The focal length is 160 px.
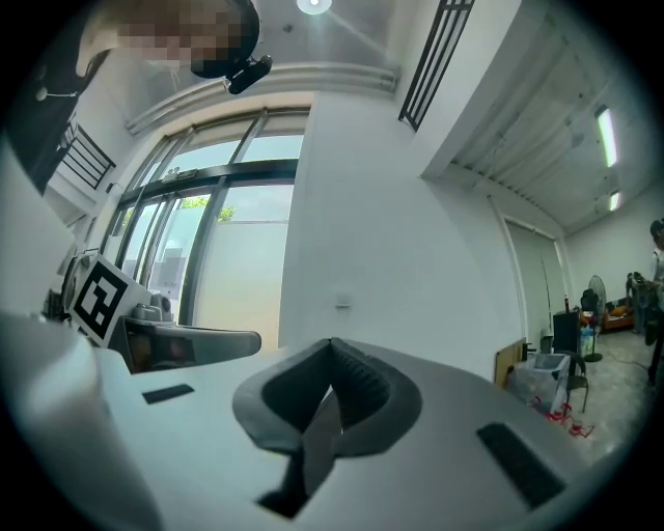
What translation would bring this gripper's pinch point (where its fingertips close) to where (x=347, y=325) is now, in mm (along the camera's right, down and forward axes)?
(87, 303, 767)

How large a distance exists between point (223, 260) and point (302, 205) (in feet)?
2.88

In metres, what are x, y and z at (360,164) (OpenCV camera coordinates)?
(0.243, -0.897, 1.250)

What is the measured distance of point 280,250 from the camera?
4.184ft

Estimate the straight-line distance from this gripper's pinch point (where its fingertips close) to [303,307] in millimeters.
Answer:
821

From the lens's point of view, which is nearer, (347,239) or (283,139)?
(347,239)

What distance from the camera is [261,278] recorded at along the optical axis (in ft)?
3.95

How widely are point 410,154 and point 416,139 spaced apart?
0.17 metres

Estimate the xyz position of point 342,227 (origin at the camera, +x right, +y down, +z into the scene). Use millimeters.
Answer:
(65, -251, 1048)

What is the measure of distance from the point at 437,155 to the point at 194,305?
8.243ft

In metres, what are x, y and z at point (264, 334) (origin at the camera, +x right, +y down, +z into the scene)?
(-0.536, 0.545, 1.090)

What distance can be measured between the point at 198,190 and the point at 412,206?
233.9 cm

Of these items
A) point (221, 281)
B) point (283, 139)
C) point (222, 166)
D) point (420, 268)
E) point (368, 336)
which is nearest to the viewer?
point (368, 336)

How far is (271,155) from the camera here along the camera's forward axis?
1.61 metres

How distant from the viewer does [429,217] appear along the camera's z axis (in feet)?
3.75

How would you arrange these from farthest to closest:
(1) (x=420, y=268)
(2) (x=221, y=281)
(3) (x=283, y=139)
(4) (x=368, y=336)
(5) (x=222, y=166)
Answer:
(3) (x=283, y=139)
(5) (x=222, y=166)
(2) (x=221, y=281)
(1) (x=420, y=268)
(4) (x=368, y=336)

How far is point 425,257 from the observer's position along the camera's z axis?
1.03 m

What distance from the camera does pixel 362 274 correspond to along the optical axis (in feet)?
3.17

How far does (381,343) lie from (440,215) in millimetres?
1149

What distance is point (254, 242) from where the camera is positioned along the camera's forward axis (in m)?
1.29

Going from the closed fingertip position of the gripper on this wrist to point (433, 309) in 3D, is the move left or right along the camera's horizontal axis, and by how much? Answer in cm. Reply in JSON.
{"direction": "right", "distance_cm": 68.1}

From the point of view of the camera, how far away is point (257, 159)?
5.194ft

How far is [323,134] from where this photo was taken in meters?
1.37

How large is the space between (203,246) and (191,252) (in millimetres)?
147

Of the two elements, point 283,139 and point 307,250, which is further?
point 283,139

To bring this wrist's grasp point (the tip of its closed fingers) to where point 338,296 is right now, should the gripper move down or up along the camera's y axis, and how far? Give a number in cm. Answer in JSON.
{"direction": "down", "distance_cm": 13.8}

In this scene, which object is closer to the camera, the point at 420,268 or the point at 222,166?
the point at 420,268
